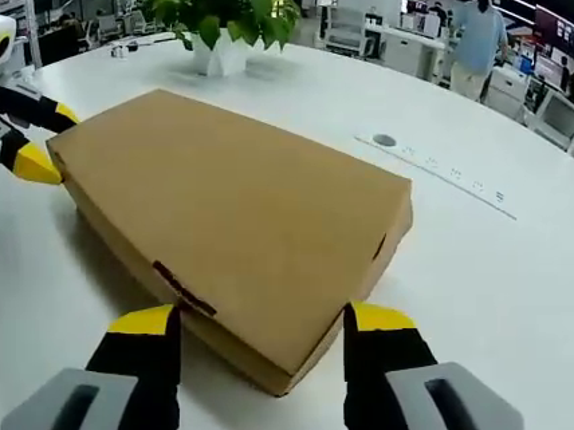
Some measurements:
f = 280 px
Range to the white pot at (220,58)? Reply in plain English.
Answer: The depth at the white pot at (220,58) is 590 mm.
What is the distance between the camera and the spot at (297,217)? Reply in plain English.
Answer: In this image, the depth of the spot at (297,217) is roughly 147 mm.
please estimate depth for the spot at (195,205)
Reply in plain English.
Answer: From the lens, the spot at (195,205) is about 147 mm away.
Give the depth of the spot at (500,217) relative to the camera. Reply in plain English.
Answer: The photo places the spot at (500,217) at a depth of 310 mm.
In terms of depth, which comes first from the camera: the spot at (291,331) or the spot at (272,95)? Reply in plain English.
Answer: Between the spot at (291,331) and the spot at (272,95), the one closer to the camera is the spot at (291,331).
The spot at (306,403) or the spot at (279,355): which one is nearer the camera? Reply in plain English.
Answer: When the spot at (306,403) and the spot at (279,355) are compared by distance to the camera, the closer is the spot at (279,355).
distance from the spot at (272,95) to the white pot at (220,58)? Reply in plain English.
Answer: The distance separating the spot at (272,95) and the white pot at (220,58) is roughly 191 mm.
